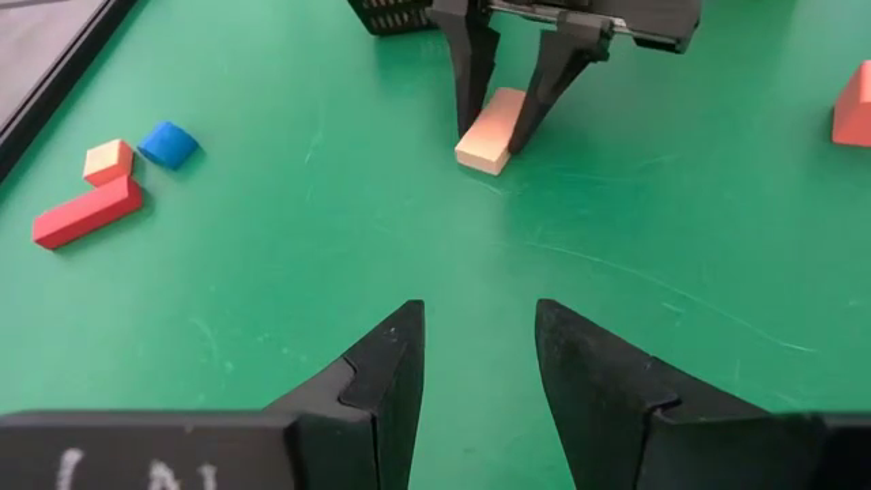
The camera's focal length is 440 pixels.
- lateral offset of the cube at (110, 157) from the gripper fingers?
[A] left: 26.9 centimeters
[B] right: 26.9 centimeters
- [A] left: 26.9 centimeters
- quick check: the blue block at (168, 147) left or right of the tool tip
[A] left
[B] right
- [A] left
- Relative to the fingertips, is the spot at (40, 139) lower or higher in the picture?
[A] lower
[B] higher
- [B] higher
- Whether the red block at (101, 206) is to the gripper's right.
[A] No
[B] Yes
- [A] No
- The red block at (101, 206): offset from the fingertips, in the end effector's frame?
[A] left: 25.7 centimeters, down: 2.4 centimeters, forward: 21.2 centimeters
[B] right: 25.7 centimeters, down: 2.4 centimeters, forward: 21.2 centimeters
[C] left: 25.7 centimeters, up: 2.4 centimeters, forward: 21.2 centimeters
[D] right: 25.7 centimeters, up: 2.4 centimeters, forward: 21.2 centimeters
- [A] left: 25.7 centimeters, down: 2.4 centimeters, forward: 21.2 centimeters
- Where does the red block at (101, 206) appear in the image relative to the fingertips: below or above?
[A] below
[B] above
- [B] above
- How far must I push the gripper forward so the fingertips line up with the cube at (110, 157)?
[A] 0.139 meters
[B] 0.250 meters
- [B] 0.250 meters
